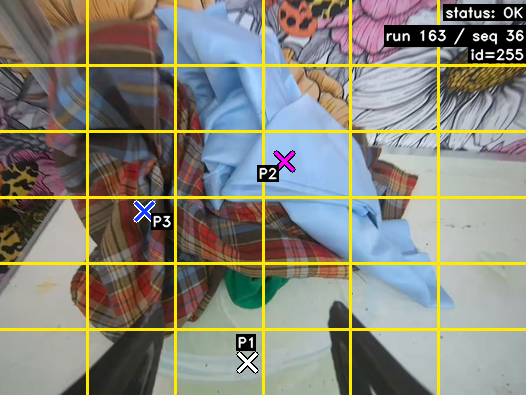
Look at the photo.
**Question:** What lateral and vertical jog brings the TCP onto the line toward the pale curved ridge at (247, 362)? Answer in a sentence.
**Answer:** Jog 0.1 centimetres right and 15.1 centimetres down.

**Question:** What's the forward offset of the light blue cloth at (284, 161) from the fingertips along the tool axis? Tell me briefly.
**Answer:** 12.3 centimetres or so.

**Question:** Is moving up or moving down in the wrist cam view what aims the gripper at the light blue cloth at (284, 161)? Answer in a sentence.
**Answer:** Shift up, then it points at the light blue cloth at (284, 161).

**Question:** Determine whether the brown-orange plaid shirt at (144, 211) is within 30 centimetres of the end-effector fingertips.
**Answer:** yep

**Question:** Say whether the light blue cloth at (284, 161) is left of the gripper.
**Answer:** nope

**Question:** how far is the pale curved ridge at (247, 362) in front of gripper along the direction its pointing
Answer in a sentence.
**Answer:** That'd be 6.3 centimetres.

